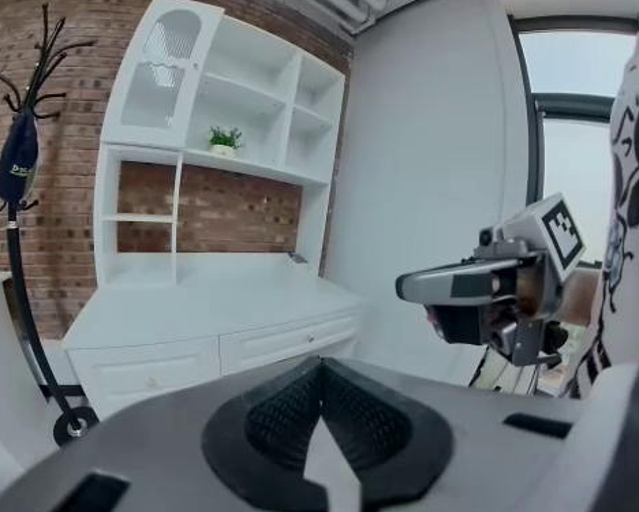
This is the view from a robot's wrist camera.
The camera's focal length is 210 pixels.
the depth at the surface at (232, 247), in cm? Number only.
112.7

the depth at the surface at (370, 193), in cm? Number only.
125.7

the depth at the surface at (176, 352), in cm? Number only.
43.9

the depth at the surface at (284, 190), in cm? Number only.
124.8

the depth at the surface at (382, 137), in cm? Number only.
116.4

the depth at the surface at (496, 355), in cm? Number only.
74.6

